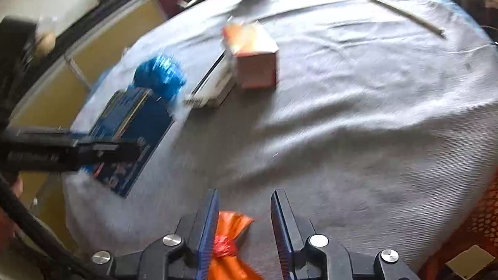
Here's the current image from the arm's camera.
What depth does the camera see the long thin stick near (405, 13) at?
[1] 52 cm [2] 17 cm [3] 29 cm [4] 92 cm
3

Is the breadth of the box near (252, 48) smaller than 2 cm?
[1] Yes [2] No
2

How far into the scene is the box near (252, 48), counting from the camera?
[1] 7 cm [2] 24 cm [3] 4 cm [4] 13 cm
2

Can you measure the long thin stick near (405, 13) to the box near (252, 48)?
[1] 55 cm [2] 29 cm
2

